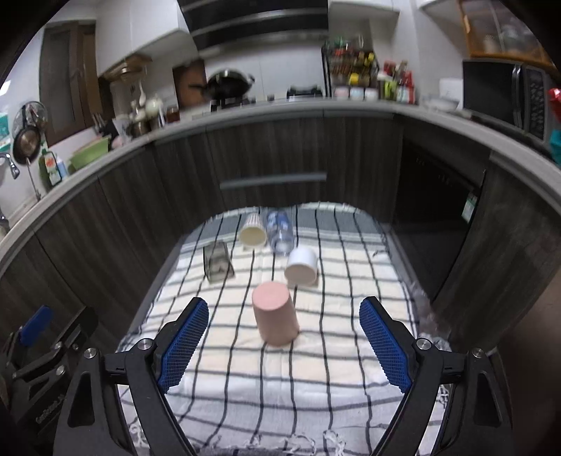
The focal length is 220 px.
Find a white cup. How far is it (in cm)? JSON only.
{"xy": [301, 271], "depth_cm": 43.9}
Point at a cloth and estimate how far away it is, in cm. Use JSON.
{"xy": [320, 395], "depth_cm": 27.2}
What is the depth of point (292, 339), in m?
0.357
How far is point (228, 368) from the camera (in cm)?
32.3
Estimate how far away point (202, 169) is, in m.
1.099
